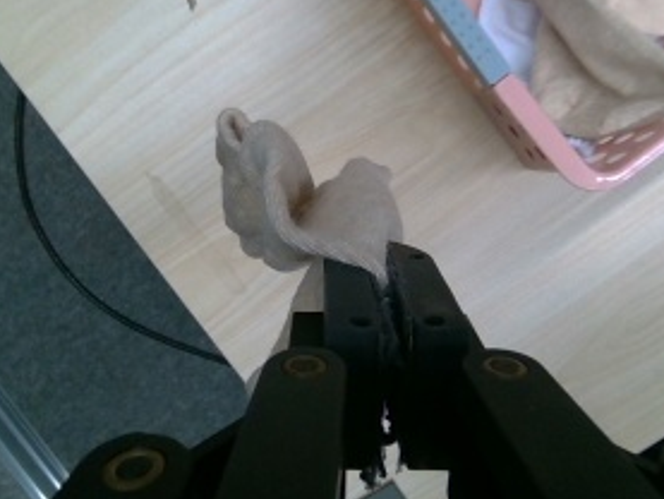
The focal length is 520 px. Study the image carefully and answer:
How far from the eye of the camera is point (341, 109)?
300 millimetres

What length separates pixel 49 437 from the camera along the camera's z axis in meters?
0.990

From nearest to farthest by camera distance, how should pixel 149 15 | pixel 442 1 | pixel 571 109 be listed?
pixel 442 1, pixel 571 109, pixel 149 15

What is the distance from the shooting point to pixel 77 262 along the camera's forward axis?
944 mm

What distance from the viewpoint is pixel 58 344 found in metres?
0.967

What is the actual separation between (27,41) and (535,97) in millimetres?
283

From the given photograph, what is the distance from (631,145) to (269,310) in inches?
8.19

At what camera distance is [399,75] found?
298mm

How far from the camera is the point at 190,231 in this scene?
0.310m

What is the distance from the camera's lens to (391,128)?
0.990 ft

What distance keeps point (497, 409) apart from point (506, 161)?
0.262 meters

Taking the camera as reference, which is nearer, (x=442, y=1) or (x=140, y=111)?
(x=442, y=1)

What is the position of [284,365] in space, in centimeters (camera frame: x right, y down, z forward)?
(-0.7, 1.7, 7.4)

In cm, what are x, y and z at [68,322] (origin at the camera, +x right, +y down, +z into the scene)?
(-49.2, 13.6, 96.1)

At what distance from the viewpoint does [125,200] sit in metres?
0.308

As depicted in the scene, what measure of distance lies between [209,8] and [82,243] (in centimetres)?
76.2

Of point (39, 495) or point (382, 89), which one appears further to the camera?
point (39, 495)

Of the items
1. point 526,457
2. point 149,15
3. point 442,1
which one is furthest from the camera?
point 149,15

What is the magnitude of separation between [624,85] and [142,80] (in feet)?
0.832

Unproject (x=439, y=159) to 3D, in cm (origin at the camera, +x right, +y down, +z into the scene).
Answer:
(6.2, -5.2, 30.4)

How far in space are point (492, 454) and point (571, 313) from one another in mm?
282

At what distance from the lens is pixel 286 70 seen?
298 millimetres

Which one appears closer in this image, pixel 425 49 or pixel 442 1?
pixel 442 1
